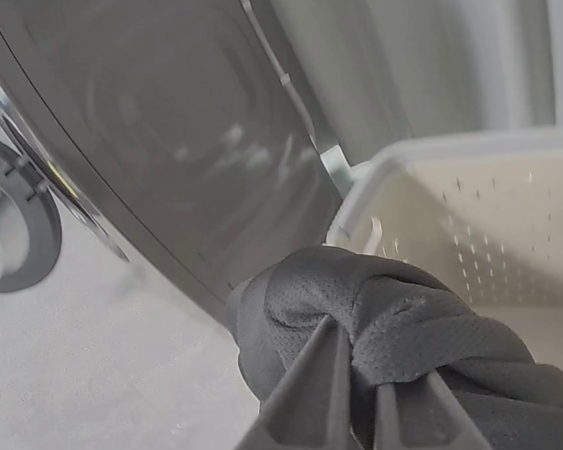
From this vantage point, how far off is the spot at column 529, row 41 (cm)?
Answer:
42.4cm
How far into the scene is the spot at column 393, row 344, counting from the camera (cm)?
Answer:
7.8cm
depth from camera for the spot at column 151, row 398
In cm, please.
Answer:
77.1cm
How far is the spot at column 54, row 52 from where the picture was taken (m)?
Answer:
0.342m
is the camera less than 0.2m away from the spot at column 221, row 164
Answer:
no
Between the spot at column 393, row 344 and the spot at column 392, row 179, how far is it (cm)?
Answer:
30.9cm
